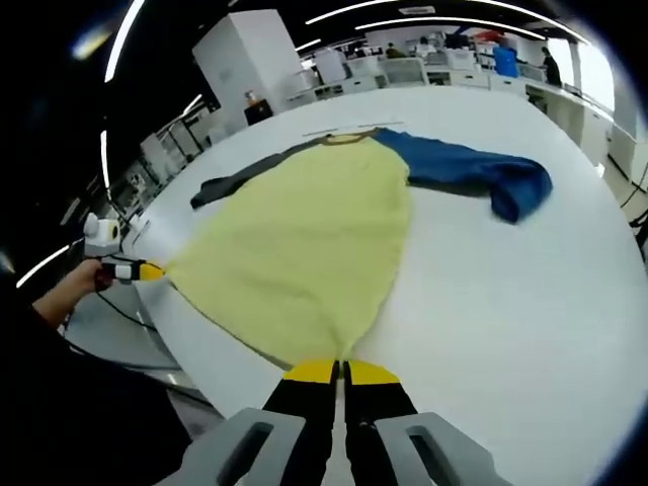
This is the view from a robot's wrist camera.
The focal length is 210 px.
Can you see whether the spot at (x=228, y=382) or the spot at (x=317, y=227) is farther from the camera?
A. the spot at (x=317, y=227)
B. the spot at (x=228, y=382)
=> A.
Let me know the depth of the spot at (x=178, y=152).
A. 723.9 centimeters
B. 395.4 centimeters
C. 216.0 centimeters
D. 1325.3 centimeters
=> B.
How far does the spot at (x=322, y=320) lie from the point of view of this shot?
A. 28.7 centimeters
B. 5.3 centimeters
C. 16.4 centimeters
D. 9.4 centimeters
=> C.
How far away from the viewer does the spot at (x=201, y=391) sit?
A. 9.9 centimeters
B. 16.0 centimeters
=> B.
Depth estimate for the spot at (x=457, y=268), please.
A. 16.2 centimeters
B. 7.8 centimeters
C. 34.0 centimeters
=> A.
how far between the spot at (x=317, y=227) and the spot at (x=457, y=268)
A. 33.7 centimeters
B. 7.0 centimeters
C. 15.4 centimeters
D. 3.2 centimeters
=> C.
Determine whether the spot at (x=249, y=116) is positioned at a distance of less than 88 centimeters from the camera.
A. Yes
B. No
=> B.
how far away is the spot at (x=228, y=382) from the spot at (x=201, y=391)
A. 9.2 centimeters
B. 4.3 centimeters
=> B.
